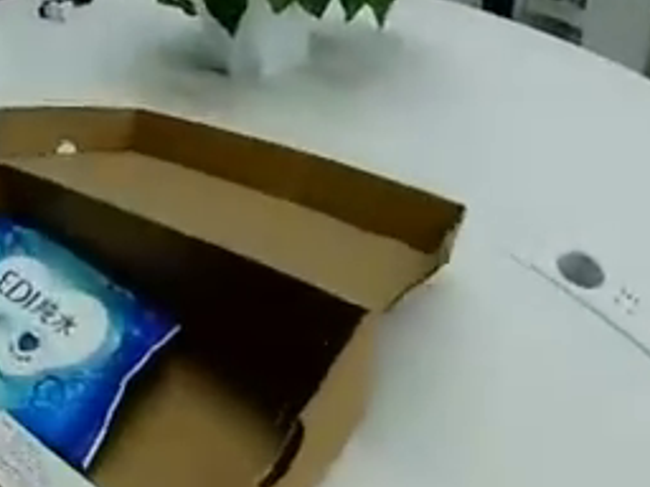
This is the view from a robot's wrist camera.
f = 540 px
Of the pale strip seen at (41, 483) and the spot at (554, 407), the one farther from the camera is the spot at (554, 407).
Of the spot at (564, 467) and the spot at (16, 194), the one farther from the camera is the spot at (16, 194).
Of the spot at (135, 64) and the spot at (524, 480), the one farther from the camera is the spot at (135, 64).
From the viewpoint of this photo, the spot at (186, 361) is 30.5 cm away.
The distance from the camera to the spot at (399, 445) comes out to 27.2 cm.
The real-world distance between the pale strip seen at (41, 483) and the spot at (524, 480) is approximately 23.9 cm.
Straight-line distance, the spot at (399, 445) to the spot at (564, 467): 9.9 cm.
